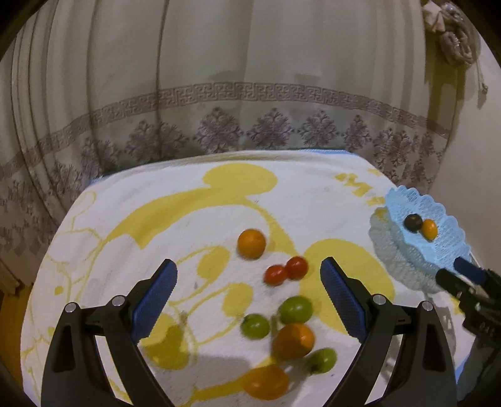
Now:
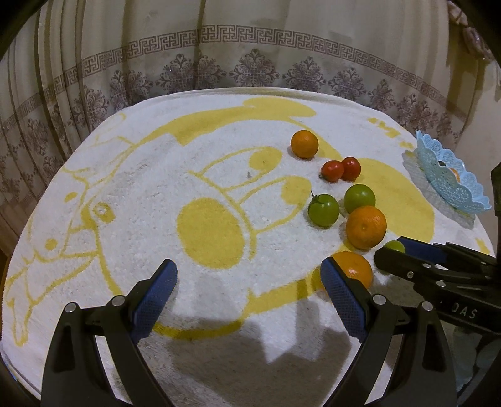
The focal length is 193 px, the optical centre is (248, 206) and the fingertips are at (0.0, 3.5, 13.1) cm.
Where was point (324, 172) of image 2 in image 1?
[267, 278]
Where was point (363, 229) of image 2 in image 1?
[287, 348]
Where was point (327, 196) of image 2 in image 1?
[257, 317]
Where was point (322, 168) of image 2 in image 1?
[266, 273]
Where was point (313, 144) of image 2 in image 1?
[258, 244]
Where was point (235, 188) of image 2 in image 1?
[183, 301]
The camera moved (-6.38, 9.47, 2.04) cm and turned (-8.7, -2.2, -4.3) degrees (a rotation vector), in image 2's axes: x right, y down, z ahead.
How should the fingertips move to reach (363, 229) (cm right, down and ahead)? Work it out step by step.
Match in image 1: (287, 348)
Lens distortion: too large to triangulate
Estimated depth ~ 14.2 cm
Right of the camera ~ 9.8 cm
Down from the camera ~ 1.9 cm
Offset = (right, down, depth) - fingertips = (9.8, 1.9, 14.2) - (0.0, 3.5, 13.1) = (9.8, -1.6, 1.1) cm
If I closed now, would that point be between the fingertips? no
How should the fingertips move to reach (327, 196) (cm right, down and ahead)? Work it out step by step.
Match in image 1: (257, 317)
Lens distortion: too large to triangulate
Estimated depth ~ 16.5 cm
Right of the camera ~ 7.2 cm
Down from the camera ~ -0.9 cm
Offset = (right, down, depth) - fingertips = (7.2, -0.9, 16.5) - (0.0, 3.5, 13.1) = (7.2, -4.4, 3.4) cm
If I closed now, would that point be between the fingertips? no
